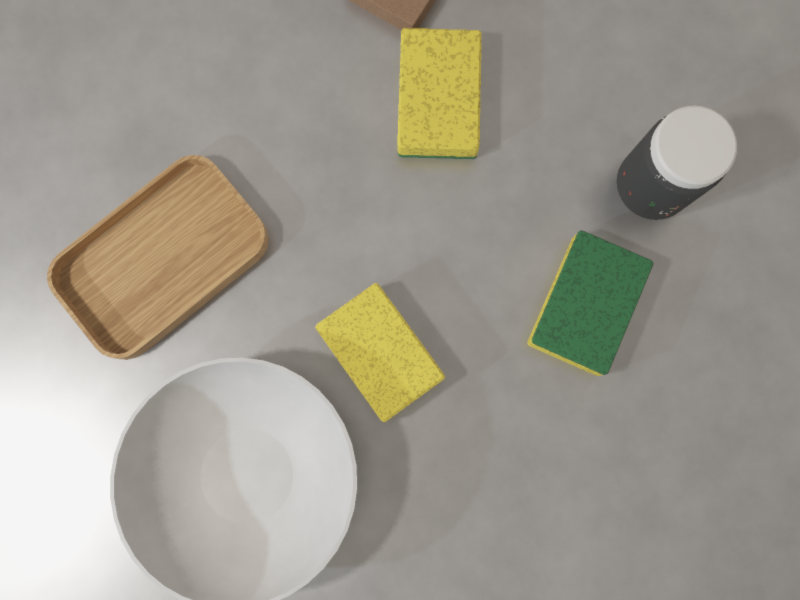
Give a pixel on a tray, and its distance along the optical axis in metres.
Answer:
(157, 258), 0.683 metres

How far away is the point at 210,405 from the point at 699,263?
1.391ft

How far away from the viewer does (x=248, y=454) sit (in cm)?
66.0

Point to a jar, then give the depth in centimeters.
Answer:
[677,162], 58.4 centimeters

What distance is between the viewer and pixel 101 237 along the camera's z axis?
686 millimetres

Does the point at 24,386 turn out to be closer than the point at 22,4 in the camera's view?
Yes

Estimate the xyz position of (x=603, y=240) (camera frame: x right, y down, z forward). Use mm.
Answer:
(166, -48, 657)

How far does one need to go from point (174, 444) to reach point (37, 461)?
11.8cm

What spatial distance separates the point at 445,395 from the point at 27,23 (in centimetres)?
49.2

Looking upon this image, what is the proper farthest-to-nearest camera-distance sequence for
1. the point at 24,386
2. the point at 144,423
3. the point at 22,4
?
1. the point at 22,4
2. the point at 24,386
3. the point at 144,423

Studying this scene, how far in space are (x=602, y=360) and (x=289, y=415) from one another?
25.6 cm

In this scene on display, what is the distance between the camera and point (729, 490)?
0.657 m

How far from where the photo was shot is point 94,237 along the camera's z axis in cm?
68.1

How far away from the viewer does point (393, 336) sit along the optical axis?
647 mm

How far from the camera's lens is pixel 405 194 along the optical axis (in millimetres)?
692

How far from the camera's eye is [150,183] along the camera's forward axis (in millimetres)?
675

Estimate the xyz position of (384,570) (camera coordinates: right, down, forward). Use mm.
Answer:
(-12, 218, 651)

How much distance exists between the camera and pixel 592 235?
658 mm
